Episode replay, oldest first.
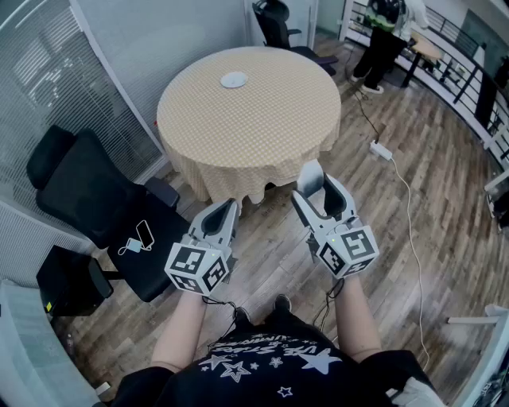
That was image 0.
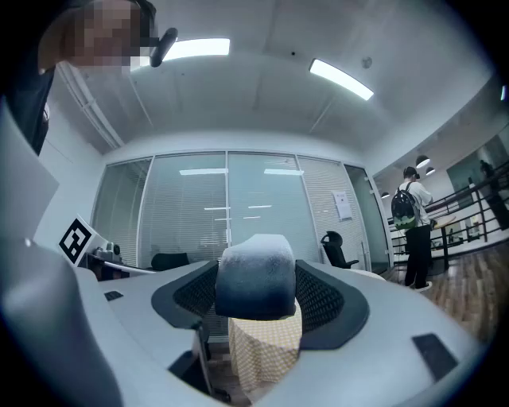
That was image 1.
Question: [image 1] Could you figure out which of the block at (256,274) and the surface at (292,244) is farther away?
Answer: surface at (292,244)

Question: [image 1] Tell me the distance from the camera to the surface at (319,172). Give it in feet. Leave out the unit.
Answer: 5.9

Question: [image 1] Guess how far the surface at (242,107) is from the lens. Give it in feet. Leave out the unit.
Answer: 6.3

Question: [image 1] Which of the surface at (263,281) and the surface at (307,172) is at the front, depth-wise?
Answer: surface at (263,281)

